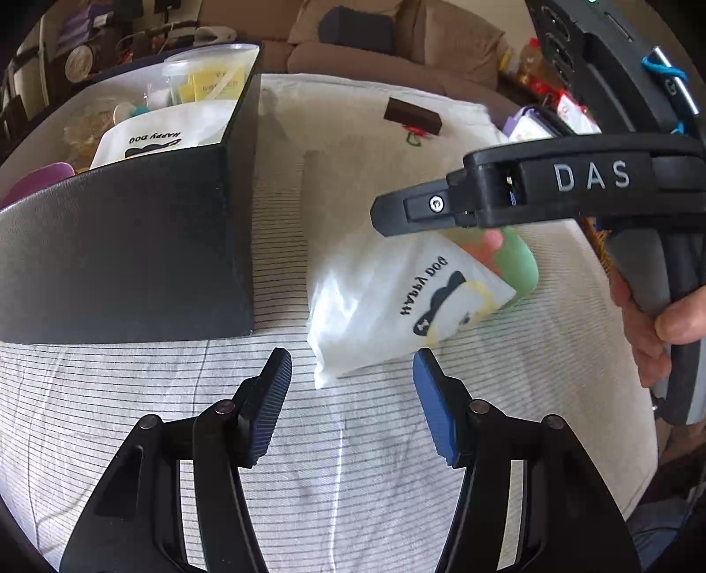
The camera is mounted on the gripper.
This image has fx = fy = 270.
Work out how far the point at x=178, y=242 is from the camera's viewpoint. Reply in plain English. Depth: 3.1in.
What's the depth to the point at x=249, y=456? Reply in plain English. Estimated at 2.5in.
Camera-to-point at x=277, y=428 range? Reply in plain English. The point at x=277, y=428 sits about 5.0in away.
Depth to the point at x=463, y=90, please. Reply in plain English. Roughly 35.4in from the viewpoint.
